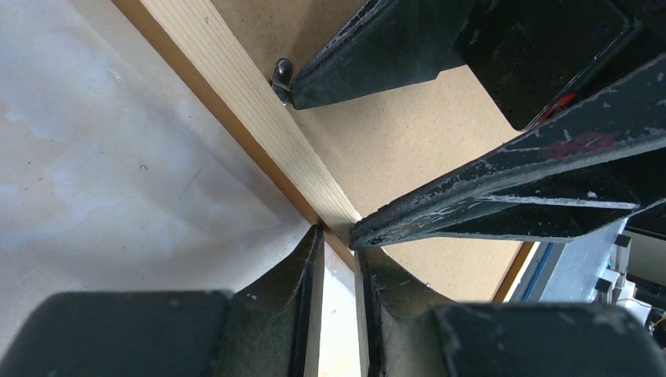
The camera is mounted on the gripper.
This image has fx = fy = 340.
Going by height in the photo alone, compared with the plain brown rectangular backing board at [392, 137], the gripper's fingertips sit lower.
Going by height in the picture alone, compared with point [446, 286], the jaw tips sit higher.
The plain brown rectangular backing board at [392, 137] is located 54 millimeters from the end effector's fingertips.
